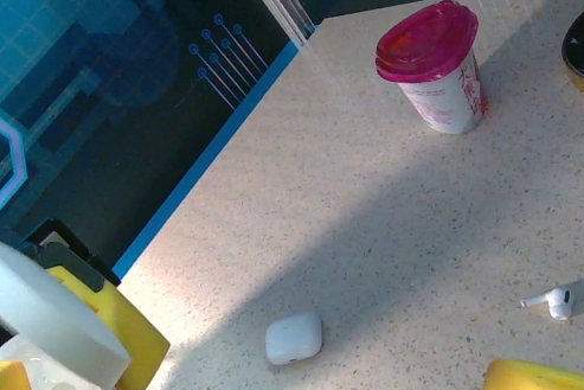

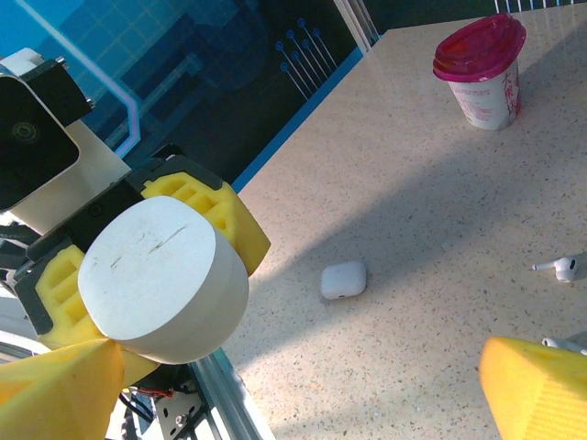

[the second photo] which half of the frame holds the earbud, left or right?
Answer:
right
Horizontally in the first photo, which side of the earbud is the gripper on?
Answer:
left
